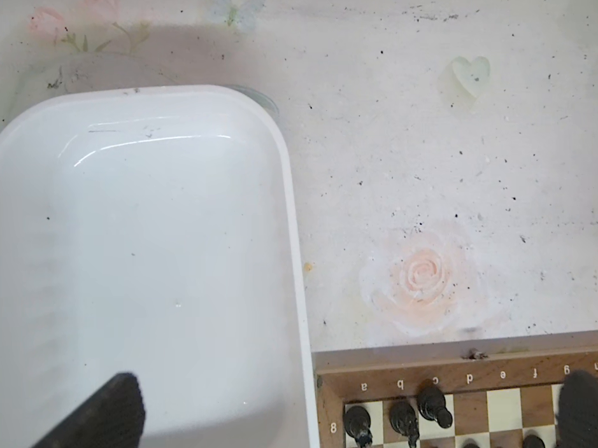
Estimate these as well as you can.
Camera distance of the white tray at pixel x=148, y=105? It's roughly 26.5 centimeters from the lens.
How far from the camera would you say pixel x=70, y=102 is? It's roughly 25.3 centimeters from the lens.
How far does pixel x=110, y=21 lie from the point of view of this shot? Approximately 31.6 centimeters.
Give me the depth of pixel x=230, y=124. Roughly 29.2 centimeters from the viewpoint.
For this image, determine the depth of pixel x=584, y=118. I'd say 33.1 centimeters.
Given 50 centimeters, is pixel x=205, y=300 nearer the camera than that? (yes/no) yes
